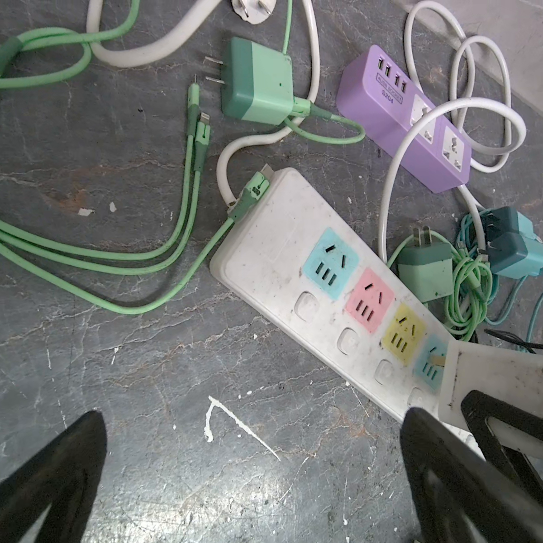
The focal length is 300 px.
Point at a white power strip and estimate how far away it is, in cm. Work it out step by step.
Pixel: (296, 263)
Edges: (310, 351), (381, 261)
Size in pixels = √((381 − 310)² + (351 − 261)²) = 115 px
Real size ≈ 7.9 cm
Distance from the camera = focal length × real size ÷ size in pixels = 300 × 7.9 ÷ 115 = 20.6 cm
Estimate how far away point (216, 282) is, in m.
0.20
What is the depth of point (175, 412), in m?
0.18
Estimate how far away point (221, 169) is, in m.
0.20
